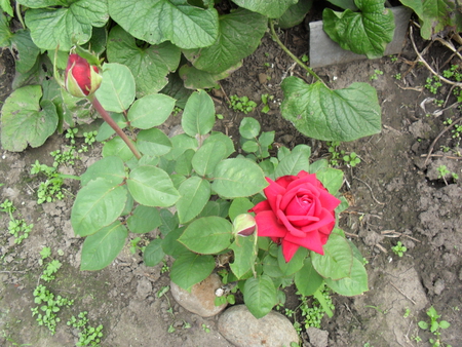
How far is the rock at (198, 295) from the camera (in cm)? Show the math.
Edges: (171, 295), (222, 284)
Actual span ≈ 8.7 cm
Span in the image = √((222 - 171)² + (295 - 284)²) = 52 px
Focal length ≈ 470 px
Distance from the camera = focal length · actual span / span in the image = 470 · 8.7 / 52 = 78.6 cm
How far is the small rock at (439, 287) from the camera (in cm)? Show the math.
Edges: (439, 278), (439, 295)
Actual span ≈ 3.1 cm
Span in the image = 295 - 278 = 17 px
Distance from the camera = focal length · actual span / span in the image = 470 · 3.1 / 17 = 85.7 cm
